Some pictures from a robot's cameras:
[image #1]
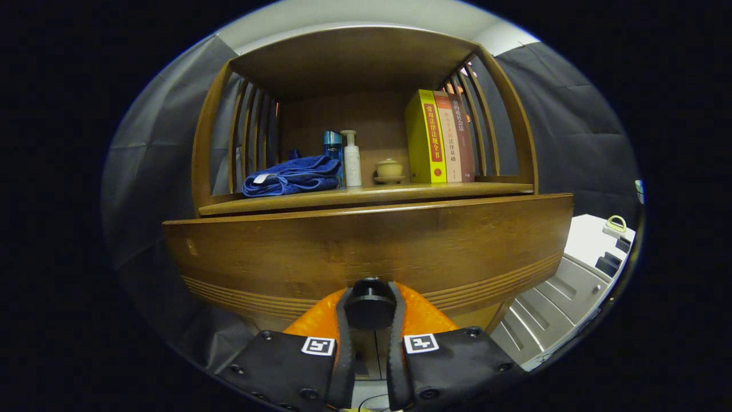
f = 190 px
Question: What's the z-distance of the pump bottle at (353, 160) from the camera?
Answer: 20.3 inches.

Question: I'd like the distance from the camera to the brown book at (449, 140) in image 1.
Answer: 15.3 inches.

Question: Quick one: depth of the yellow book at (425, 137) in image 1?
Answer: 15.6 inches.

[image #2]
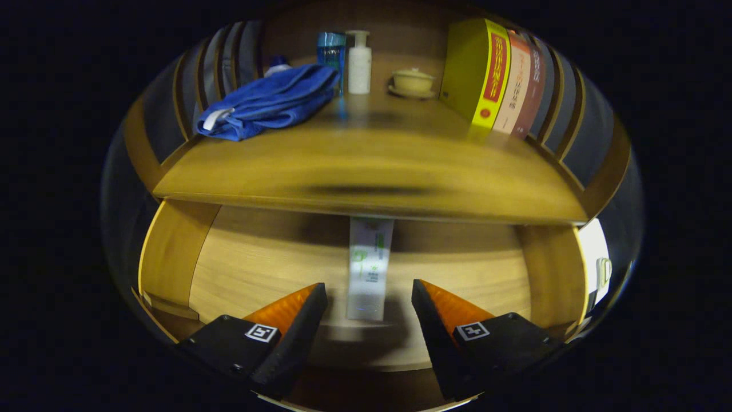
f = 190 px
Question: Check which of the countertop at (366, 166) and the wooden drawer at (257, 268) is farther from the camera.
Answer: The wooden drawer.

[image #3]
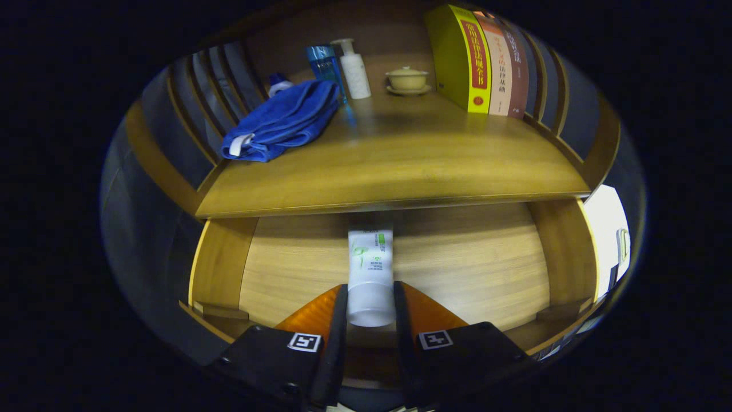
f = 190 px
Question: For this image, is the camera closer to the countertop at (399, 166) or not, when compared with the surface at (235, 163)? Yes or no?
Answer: Yes.

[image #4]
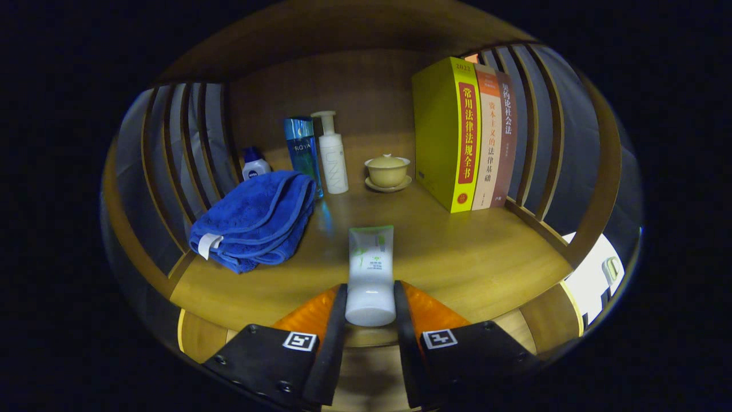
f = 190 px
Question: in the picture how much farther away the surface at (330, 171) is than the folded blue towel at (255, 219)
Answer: 6.2 inches.

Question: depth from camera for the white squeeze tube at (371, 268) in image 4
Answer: 5.4 inches.

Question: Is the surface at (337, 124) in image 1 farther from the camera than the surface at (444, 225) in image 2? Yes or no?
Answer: Yes.

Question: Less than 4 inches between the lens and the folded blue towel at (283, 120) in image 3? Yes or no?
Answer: No.

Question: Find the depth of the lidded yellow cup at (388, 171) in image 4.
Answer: 12.7 inches.

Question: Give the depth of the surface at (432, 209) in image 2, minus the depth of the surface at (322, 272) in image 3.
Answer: -5.7 inches.

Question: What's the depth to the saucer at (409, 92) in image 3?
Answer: 11.2 inches.

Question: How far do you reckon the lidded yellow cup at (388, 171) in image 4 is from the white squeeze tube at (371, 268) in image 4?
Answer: 9.1 inches.

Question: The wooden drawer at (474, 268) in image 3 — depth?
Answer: 8.5 inches.

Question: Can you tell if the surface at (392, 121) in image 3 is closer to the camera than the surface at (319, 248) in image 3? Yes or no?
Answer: Yes.

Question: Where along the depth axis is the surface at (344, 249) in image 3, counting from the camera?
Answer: 10.6 inches.

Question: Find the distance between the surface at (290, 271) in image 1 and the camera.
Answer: 6.4 inches.

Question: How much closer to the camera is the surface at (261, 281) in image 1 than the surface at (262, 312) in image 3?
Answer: 2.5 inches.

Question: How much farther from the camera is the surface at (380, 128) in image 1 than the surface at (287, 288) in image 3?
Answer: 11.7 inches.

